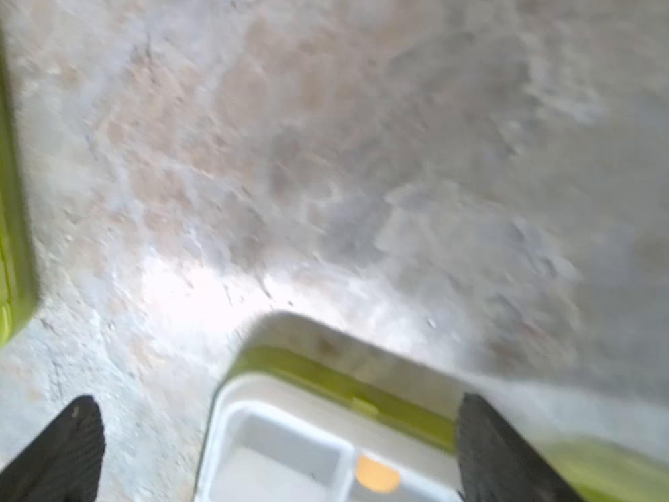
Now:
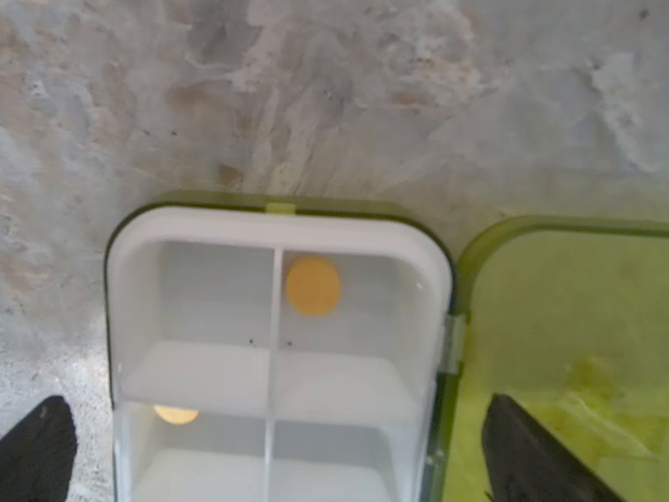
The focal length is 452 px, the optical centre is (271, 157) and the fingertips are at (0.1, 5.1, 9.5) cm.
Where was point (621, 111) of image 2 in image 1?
out of view
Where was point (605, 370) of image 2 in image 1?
out of view
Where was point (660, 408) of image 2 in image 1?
out of view
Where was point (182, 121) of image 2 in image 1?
[299, 297]
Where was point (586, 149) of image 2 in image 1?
[665, 449]
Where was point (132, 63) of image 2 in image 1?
[270, 242]
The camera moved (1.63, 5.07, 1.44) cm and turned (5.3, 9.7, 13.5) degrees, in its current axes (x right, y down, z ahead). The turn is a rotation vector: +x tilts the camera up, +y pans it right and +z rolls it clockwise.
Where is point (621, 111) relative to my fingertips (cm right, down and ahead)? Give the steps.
In image 1: out of view, so can't triangulate
Depth ≈ 9.2 cm
Right of the camera = (x − centre x) × depth ÷ focal length = (621 − 271) × 9.2 ÷ 452 = 7.1 cm
Down from the camera = (y − centre y) × depth ÷ focal length = (111 − 157) × 9.2 ÷ 452 = -0.9 cm
Offset = (right, down, depth) − fingertips = (7.1, -0.9, 9.2) − (0.1, 5.1, 9.5) = (7.0, -6.0, -0.3) cm
Between the fingers? no
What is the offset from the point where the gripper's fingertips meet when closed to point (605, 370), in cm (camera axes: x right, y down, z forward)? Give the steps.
In image 1: out of view, so can't triangulate
Depth ≈ 10.3 cm
Right of the camera ≈ 7.7 cm
Down from the camera ≈ 4.5 cm
Offset = (right, down, depth) − fingertips = (7.7, 4.5, 10.3) − (0.1, 5.1, 9.5) = (7.6, -0.6, 0.8) cm
Between the fingers? no
